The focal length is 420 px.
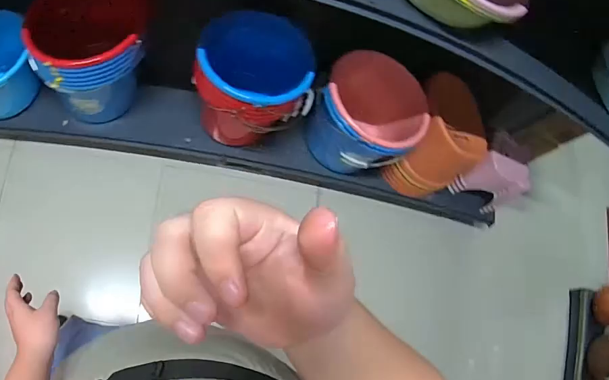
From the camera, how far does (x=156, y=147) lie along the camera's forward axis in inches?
57.06

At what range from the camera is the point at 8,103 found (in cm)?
123.6

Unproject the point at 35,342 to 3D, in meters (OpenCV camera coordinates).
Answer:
(-0.326, 0.180, 0.407)

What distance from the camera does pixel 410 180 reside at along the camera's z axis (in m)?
1.631

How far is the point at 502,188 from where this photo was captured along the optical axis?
1682mm

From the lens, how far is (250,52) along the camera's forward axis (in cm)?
134.1

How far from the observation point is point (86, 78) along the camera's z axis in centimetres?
101.8

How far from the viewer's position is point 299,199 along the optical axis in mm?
1700

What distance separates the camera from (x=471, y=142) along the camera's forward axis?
147.9 cm

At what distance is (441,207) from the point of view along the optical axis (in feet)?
6.181
